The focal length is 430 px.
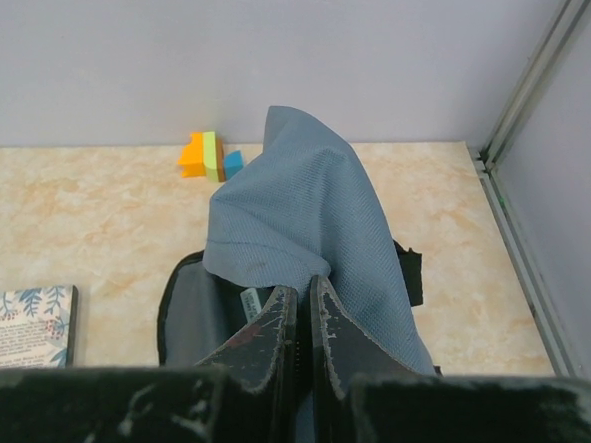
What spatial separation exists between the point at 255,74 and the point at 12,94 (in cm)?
34.3

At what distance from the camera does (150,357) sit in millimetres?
513

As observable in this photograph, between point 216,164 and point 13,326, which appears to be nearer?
point 13,326

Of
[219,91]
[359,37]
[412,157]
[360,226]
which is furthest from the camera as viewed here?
[412,157]

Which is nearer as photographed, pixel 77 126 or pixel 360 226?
pixel 360 226

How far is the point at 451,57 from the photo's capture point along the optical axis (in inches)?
23.83

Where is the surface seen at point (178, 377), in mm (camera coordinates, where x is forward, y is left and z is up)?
(33, 9, -12)

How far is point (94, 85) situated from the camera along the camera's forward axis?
0.618m

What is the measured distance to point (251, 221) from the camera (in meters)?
0.181

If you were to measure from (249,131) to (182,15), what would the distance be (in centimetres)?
20.5

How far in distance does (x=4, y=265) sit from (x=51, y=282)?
0.233ft

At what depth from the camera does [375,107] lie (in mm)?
672

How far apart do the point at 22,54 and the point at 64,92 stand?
0.067 m

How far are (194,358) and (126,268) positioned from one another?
0.804 feet

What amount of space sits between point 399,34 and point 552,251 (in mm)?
381

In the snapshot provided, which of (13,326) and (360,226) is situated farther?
(13,326)

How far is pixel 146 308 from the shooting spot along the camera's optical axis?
548 mm

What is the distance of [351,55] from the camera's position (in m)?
0.598

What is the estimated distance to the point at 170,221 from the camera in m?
0.625

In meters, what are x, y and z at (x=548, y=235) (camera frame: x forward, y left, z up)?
(0.617, -0.374, -0.021)

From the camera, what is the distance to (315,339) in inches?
3.58

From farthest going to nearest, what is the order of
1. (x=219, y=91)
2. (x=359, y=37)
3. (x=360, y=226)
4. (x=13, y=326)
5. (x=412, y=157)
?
1. (x=412, y=157)
2. (x=219, y=91)
3. (x=359, y=37)
4. (x=13, y=326)
5. (x=360, y=226)

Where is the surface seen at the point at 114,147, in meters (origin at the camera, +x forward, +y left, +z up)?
(0.705, 0.288, 0.118)
